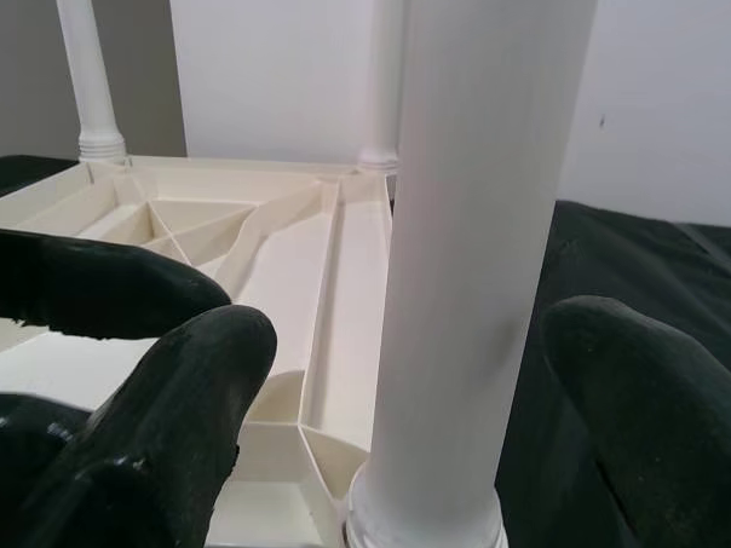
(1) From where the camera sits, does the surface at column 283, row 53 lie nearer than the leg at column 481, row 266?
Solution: no
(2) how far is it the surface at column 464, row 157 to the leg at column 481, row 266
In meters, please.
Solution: My estimate is 0.022m.
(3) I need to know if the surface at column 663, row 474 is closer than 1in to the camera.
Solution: no
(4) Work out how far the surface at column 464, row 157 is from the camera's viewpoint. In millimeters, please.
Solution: Close to 93mm.
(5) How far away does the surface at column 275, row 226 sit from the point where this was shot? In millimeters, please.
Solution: It's about 405mm away.
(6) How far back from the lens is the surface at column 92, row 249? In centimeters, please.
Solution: Somewhere near 11.9cm.
